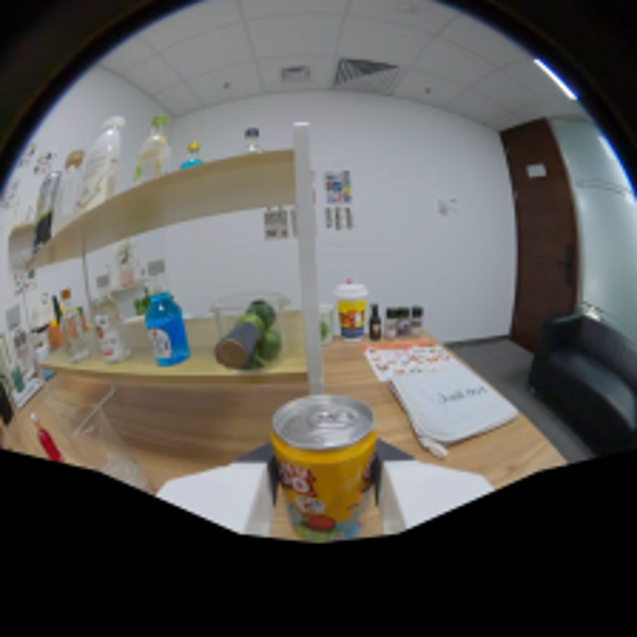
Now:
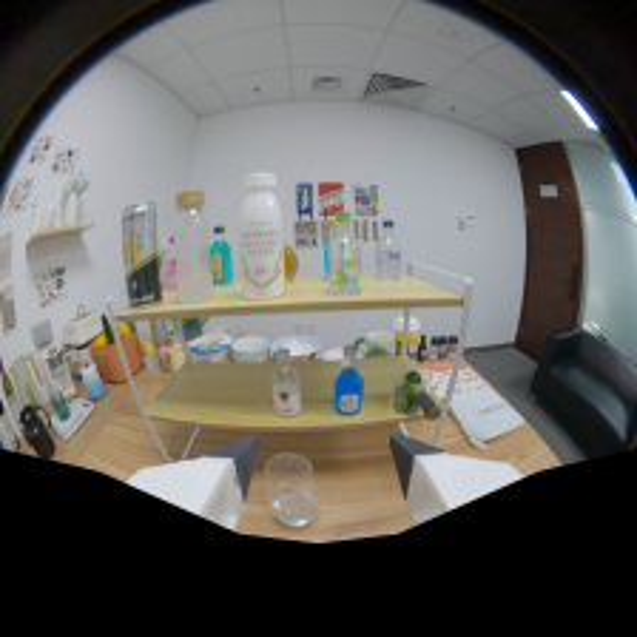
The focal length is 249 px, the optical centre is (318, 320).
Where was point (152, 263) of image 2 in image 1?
[48, 217]
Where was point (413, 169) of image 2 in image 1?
[388, 153]
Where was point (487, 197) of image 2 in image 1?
[470, 180]
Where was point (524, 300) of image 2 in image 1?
[517, 288]
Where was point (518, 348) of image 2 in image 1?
[514, 340]
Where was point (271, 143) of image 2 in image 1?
[241, 137]
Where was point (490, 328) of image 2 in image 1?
[481, 319]
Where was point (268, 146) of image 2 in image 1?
[238, 140]
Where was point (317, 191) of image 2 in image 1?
hidden
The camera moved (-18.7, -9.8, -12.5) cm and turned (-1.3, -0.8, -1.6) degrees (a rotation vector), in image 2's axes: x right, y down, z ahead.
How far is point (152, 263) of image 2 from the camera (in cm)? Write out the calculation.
In image 1: (48, 217)
Lens distortion: too large to triangulate
Depth by eye: about 26.9 cm
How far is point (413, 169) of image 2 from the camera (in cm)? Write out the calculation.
In image 1: (388, 153)
Lens distortion: too large to triangulate
Depth by eye: about 179.7 cm
